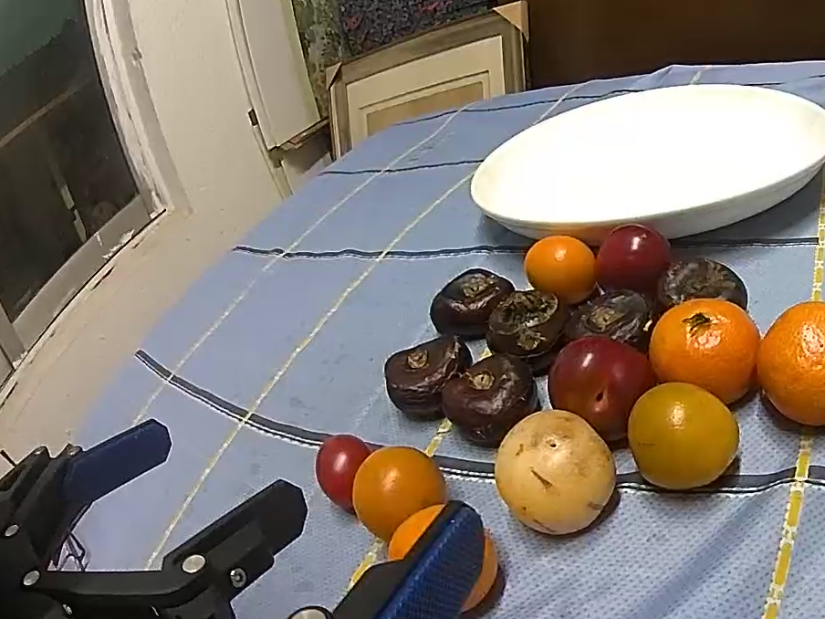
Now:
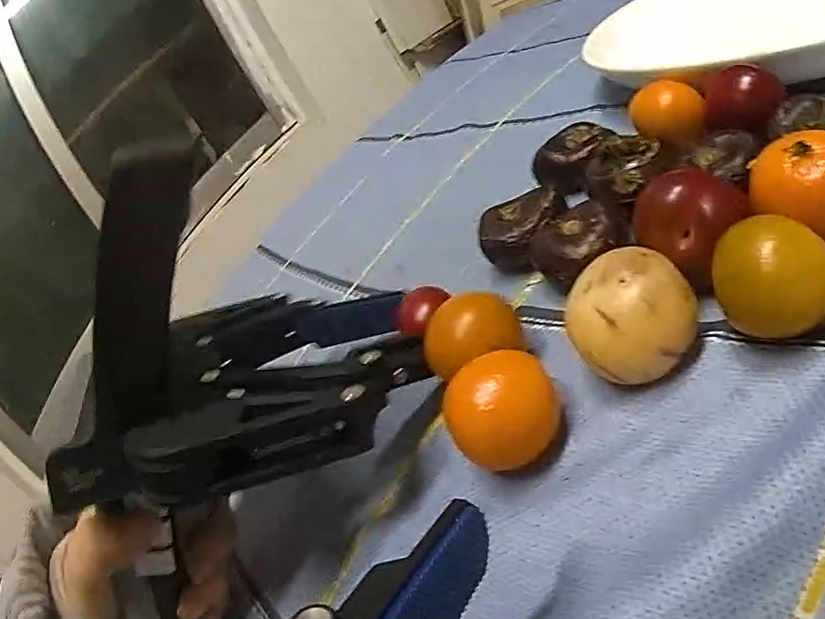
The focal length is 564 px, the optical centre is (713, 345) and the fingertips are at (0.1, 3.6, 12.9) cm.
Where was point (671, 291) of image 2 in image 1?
[594, 453]
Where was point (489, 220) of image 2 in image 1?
[396, 366]
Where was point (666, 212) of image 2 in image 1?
[582, 378]
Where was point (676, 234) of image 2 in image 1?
[591, 397]
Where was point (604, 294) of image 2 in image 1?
[537, 457]
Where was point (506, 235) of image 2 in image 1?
[416, 384]
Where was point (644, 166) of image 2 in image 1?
[545, 323]
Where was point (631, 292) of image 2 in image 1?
[561, 455]
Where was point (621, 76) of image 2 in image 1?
[511, 223]
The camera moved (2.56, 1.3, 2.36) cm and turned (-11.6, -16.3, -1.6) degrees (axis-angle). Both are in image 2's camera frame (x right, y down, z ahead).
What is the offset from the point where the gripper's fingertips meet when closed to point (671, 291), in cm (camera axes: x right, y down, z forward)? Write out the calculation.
Same point in image 1: (594, 453)
Lens distortion: small
With the camera's turn undone = (594, 453) rotated by (11.6, 16.3, 1.6) degrees = (756, 335)
Disparity in x = 756 - 671 = 85 px
Pixels from centre = 756 - 713 = 43 px
Depth = (focal length * move right - pixels from centre * move ahead) / disparity = (564 * 2.56 - 43 * 2.36) / 85 = (1443.84 - 101.48) / 85 = 1342.36 / 85 = 15.8 cm
Right of the camera = (x - centre x) * depth / focal length = (671 - 713) * 15.8 / 564 = -1.2 cm
Down from the camera = (y - centre y) * depth / focal length = (291 - 345) * 15.8 / 564 = -1.5 cm
Offset = (right, down, depth) - fingertips = (-1.2, -1.5, 15.8) - (0.1, 3.6, 12.9) = (-1.3, -5.1, 2.9) cm
If I closed now, would that point be between the fingertips? no
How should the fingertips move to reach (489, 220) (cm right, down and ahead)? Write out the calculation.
Same point in image 1: (396, 366)
Lens distortion: too large to triangulate
Depth ≈ 23.8 cm
Right of the camera ≈ -10.2 cm
Down from the camera ≈ -5.7 cm
Offset = (right, down, depth) - fingertips = (-10.2, -5.7, 23.8) - (0.1, 3.6, 12.9) = (-10.3, -9.3, 10.9) cm
If I closed now, would that point be between the fingertips? no
